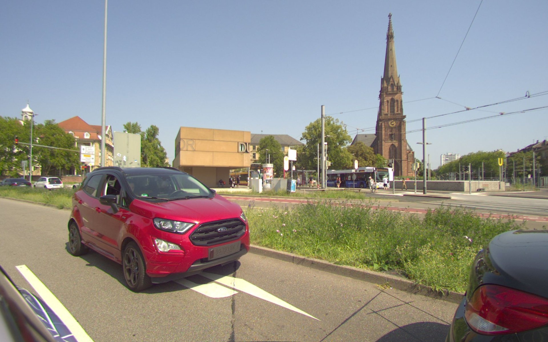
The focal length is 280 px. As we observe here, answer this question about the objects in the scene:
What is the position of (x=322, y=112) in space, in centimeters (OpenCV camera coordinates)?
(424, -451, 2281)

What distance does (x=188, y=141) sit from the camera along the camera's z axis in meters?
35.5

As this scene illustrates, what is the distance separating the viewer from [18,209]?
44.5 ft

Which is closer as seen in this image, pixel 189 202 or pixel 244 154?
pixel 189 202

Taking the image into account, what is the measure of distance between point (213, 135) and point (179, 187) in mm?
31571

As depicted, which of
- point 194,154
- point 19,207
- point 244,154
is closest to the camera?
point 19,207

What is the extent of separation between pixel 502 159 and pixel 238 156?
3591 cm

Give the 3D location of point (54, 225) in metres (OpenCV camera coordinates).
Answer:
(-6.51, 1.65, 8.63)

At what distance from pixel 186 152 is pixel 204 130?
3.61 meters

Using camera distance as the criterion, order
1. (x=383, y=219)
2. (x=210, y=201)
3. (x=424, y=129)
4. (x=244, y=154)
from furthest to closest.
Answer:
(x=244, y=154) → (x=424, y=129) → (x=383, y=219) → (x=210, y=201)

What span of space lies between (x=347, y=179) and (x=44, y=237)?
39.3 metres

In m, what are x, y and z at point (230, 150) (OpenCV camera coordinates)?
(-5.18, -2.45, 37.34)

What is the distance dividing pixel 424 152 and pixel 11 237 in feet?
95.9

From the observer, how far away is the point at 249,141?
126ft

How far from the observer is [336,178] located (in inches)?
1874

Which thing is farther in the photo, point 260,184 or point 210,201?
point 260,184

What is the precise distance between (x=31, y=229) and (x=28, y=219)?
9.40ft

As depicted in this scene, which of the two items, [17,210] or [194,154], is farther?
[194,154]

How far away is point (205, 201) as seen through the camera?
4.14m

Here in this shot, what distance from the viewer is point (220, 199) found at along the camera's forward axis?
4.57m

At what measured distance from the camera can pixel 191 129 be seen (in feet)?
117

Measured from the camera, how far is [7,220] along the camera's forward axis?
10.0 m

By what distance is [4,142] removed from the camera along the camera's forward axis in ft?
262
